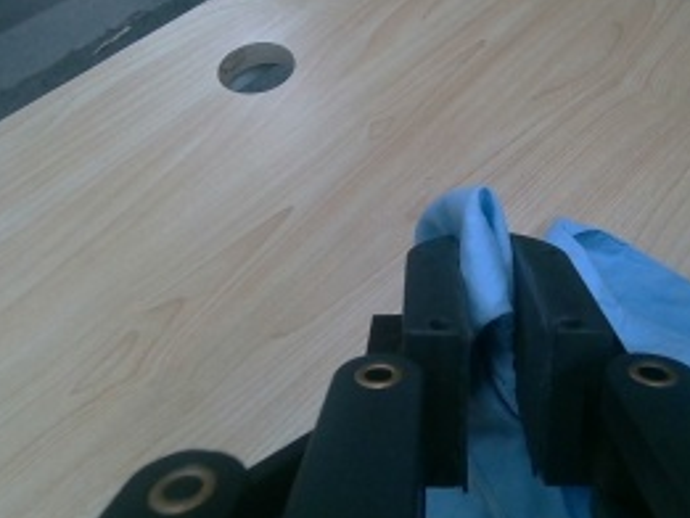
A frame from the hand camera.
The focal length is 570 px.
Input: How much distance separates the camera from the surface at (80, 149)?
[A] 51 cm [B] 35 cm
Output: [B]
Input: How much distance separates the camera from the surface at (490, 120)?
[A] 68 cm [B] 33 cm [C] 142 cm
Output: [B]
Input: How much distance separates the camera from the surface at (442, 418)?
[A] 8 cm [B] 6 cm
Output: [A]
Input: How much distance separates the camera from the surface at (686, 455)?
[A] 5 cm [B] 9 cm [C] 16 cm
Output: [A]
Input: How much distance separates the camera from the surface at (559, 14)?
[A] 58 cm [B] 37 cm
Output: [B]
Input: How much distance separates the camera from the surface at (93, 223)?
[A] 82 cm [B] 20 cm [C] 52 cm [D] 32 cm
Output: [D]
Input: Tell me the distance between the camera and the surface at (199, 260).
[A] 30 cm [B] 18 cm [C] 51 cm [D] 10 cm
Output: [A]
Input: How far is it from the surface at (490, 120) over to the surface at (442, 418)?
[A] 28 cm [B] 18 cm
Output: [A]
